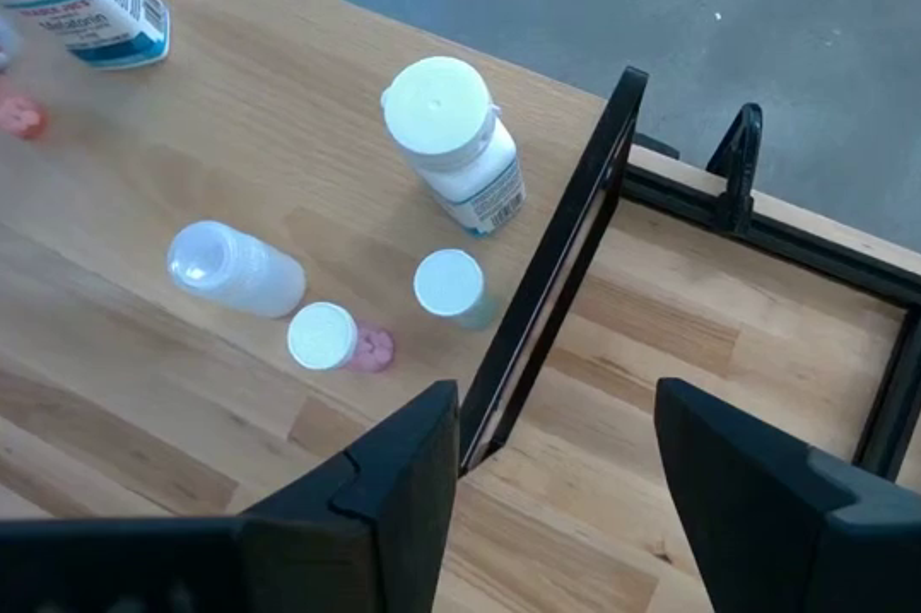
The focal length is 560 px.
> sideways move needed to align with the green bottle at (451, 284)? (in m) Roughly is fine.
left 0.03 metres
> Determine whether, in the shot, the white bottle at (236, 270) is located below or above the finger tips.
above
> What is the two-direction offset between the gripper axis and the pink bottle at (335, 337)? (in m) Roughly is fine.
left 0.08 metres; down 0.03 metres
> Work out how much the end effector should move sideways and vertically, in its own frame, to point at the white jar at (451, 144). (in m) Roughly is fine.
left 0.03 metres; up 0.04 metres
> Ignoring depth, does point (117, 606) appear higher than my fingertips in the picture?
no
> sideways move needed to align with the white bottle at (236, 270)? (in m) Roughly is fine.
left 0.13 metres
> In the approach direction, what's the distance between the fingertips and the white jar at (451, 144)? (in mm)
~110 millimetres
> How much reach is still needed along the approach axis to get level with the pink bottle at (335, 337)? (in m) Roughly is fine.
~0.10 metres
